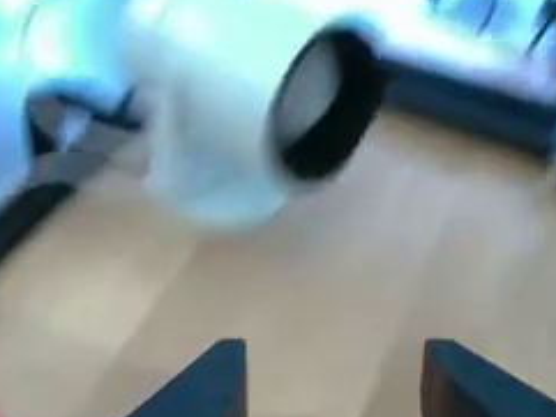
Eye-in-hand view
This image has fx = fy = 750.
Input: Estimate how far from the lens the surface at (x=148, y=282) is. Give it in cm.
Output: 53.3 centimetres
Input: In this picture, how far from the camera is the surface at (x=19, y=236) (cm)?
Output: 55.4 centimetres
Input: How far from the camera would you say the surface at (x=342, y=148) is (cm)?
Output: 53.3 centimetres
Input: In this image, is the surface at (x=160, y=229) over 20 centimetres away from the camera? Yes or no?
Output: Yes
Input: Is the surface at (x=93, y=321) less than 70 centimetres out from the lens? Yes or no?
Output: Yes
